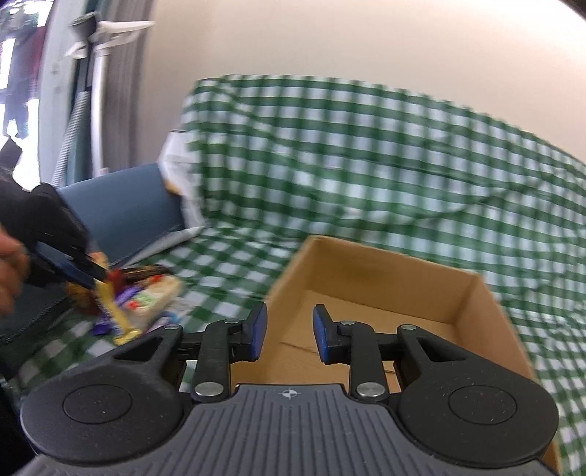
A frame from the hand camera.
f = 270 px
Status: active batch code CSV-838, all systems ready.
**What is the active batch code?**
CSV-838

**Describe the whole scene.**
An open, tan cardboard box sits on a green and white checked cloth that also hangs up behind it. To the left is a cluster of small colourful items in front of something blue and padded, with a blurry dark object and part of a hand at the left edge. Black gripper parts fill the bottom of the view.

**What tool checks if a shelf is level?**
A spirit level

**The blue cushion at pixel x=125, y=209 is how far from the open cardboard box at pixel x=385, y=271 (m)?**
0.469m

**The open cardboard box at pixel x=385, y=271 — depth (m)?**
0.399m

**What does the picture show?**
A black gripper is in front of an open cardboard box on a green and white checked cloth, with a pile of colourful items to the left.

